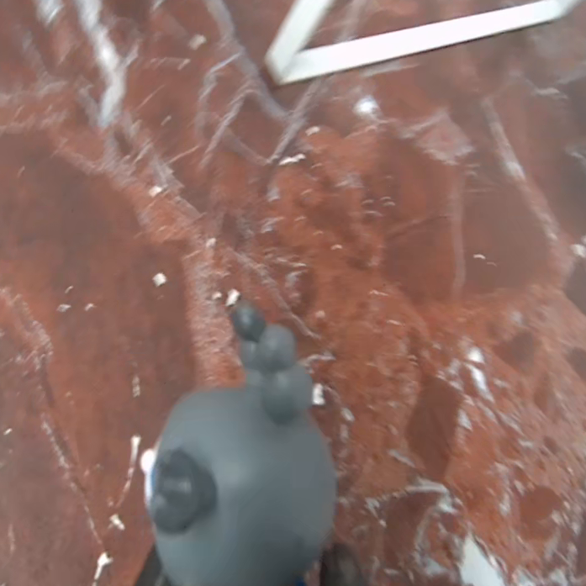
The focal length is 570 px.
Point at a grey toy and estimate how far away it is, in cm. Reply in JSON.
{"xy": [245, 479], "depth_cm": 7.5}
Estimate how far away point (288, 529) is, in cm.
7.5
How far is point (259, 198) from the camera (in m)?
0.216
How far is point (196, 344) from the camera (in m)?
0.186
